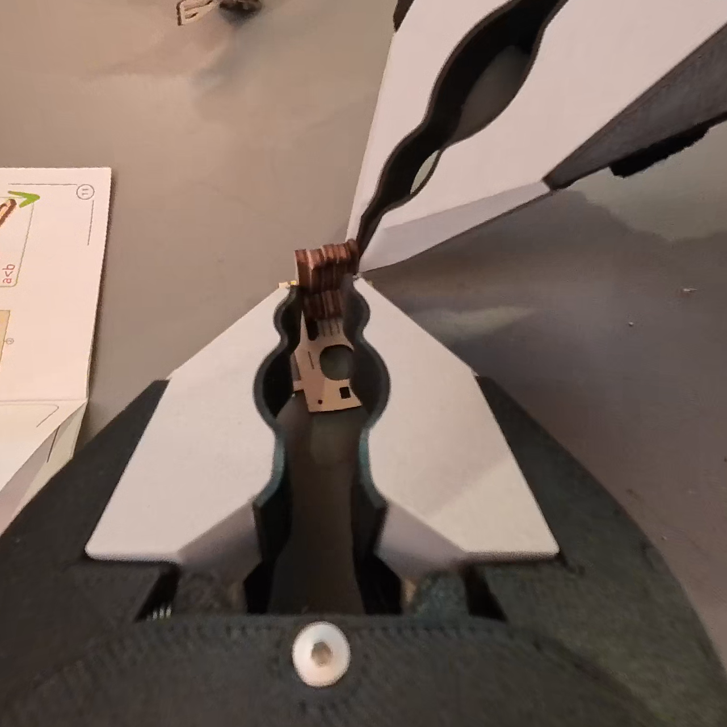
(1) Which is farther away in this picture, the spot at pixel column 385, row 78 or the spot at pixel column 306, row 76? Return JSON.
Solution: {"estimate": "spot at pixel column 306, row 76"}
(2) What's the z-distance of the spot at pixel column 234, row 574 from the camera? (Unit: m) Return JSON.
Solution: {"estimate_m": 0.071}
(3) How far away from the viewer does the spot at pixel column 194, row 373 sit? (Unit: m) Return JSON.
Solution: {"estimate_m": 0.094}
(4) Report the depth value at the spot at pixel column 676, row 190. (Unit: m) Return JSON.
Solution: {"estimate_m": 0.211}
